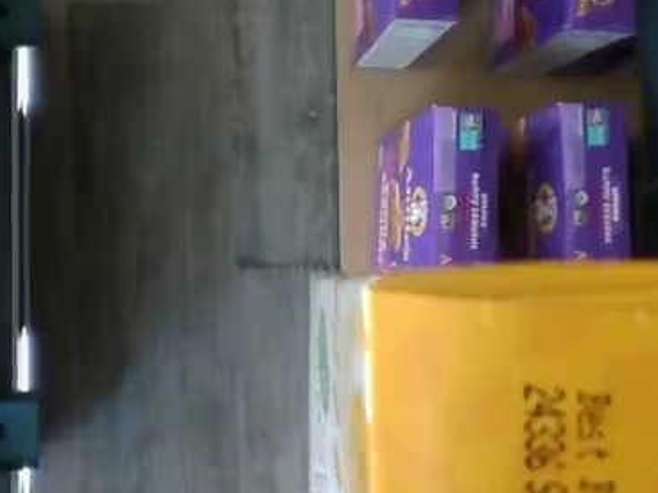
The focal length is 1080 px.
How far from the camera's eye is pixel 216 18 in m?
0.994

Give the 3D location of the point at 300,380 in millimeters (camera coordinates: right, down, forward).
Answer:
(-27, 124, 998)

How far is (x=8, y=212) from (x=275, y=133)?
1.323ft

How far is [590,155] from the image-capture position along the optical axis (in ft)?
2.416

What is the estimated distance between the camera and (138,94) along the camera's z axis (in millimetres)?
982

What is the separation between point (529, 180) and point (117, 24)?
1.367 feet

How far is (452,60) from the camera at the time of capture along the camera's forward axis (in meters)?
0.944

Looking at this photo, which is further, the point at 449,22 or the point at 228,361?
the point at 228,361

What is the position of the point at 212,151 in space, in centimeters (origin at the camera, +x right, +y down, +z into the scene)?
(-10.8, -8.8, 99.1)

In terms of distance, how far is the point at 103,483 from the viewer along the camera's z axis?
0.970 m

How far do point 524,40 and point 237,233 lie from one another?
1.032ft

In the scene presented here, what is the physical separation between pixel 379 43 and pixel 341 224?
18.8cm

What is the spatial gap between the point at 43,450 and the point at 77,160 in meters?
0.263

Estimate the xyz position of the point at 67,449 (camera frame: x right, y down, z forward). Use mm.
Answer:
(-235, 182, 966)

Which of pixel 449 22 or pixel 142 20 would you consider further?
pixel 142 20

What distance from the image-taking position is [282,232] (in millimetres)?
999

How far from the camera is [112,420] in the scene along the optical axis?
972mm

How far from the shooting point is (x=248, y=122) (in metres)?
0.996

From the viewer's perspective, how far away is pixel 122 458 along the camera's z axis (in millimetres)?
973

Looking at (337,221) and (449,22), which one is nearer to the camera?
(449,22)

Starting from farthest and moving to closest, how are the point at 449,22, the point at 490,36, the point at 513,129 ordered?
1. the point at 490,36
2. the point at 513,129
3. the point at 449,22

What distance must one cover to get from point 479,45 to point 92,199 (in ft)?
1.220

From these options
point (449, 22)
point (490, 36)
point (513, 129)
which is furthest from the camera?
point (490, 36)
